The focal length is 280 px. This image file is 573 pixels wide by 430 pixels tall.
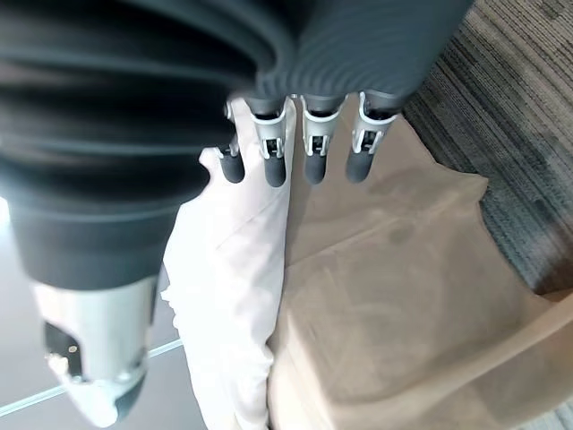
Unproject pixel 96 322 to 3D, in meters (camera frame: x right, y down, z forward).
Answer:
(-0.039, 0.021, 0.063)

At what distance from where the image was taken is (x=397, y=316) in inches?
12.70

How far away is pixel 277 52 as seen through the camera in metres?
0.060

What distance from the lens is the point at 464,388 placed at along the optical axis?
0.301 meters

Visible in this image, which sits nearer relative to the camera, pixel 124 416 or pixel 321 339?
pixel 124 416

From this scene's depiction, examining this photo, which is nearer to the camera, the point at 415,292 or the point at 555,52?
the point at 415,292

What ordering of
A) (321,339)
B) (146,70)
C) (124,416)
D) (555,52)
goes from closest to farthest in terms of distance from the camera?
(146,70)
(124,416)
(321,339)
(555,52)

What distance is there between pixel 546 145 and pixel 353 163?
0.558 m

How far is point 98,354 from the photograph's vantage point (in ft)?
0.214

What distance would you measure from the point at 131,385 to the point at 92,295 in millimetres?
30

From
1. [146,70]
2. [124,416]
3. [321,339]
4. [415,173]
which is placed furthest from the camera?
[415,173]

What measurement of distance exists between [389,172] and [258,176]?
0.653 feet

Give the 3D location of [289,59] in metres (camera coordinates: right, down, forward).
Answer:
(0.004, -0.038, 0.064)

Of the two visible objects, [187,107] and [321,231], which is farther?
[321,231]

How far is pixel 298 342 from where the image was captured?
326mm

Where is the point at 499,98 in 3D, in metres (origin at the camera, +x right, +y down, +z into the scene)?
(0.426, -0.246, 0.532)

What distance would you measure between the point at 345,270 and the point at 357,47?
0.292 m

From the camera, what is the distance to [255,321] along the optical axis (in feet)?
1.077

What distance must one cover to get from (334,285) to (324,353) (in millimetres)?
75

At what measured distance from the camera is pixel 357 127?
0.409 feet

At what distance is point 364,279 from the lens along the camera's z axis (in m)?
0.332

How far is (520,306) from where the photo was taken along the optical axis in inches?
13.44

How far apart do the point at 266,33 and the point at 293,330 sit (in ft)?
1.038
